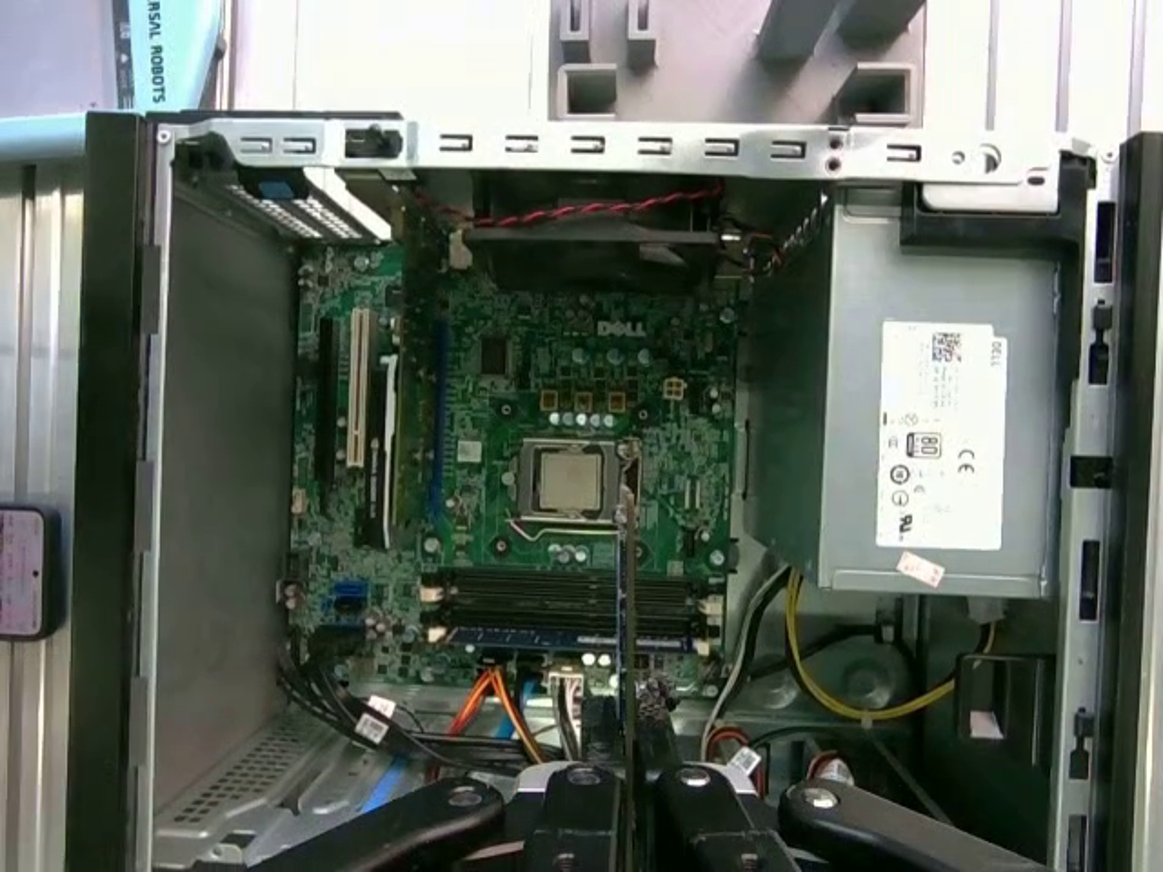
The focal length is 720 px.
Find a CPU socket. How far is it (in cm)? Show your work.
Location: (567, 482)
Opposite edges: (518, 482), (618, 482)
Size in pixels = 618 - 518 = 100 px
Physical size ~ 5.4 cm
Distance = focal length * physical size / size in pixels = 720 * 5.4 / 100 = 38.9 cm
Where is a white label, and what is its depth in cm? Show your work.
Location: (942, 371)
Opposite edges: (938, 547), (945, 323)
Size in pixels = sqrt((945 - 938)**2 + (547 - 323)**2) = 224 px
Physical size ~ 7.7 cm
Distance = focal length * physical size / size in pixels = 720 * 7.7 / 224 = 24.8 cm
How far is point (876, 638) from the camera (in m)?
0.40
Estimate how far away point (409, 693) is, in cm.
39.8
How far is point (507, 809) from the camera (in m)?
0.11
